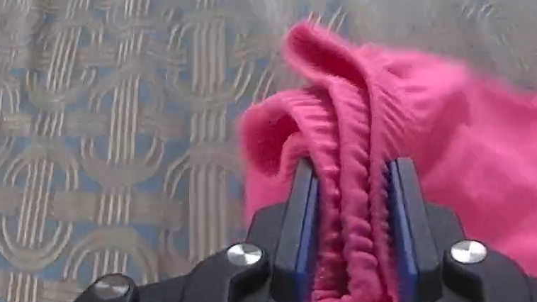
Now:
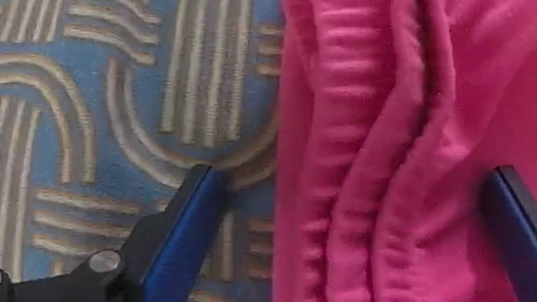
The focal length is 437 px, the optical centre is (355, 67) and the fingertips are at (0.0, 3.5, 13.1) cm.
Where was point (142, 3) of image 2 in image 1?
[171, 200]
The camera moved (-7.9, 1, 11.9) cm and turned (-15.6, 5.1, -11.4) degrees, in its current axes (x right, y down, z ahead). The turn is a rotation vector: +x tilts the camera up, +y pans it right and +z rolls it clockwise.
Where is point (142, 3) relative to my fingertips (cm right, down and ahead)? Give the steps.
In image 1: (171, 200)
Lens distortion: too large to triangulate
Depth by eye ≈ 12.9 cm
Right of the camera ≈ -6.9 cm
Down from the camera ≈ -2.1 cm
Offset = (right, down, depth) - fingertips = (-6.9, -2.1, 12.9) - (0.0, 3.5, 13.1) = (-6.9, -5.6, -0.2) cm
Between the fingers? no
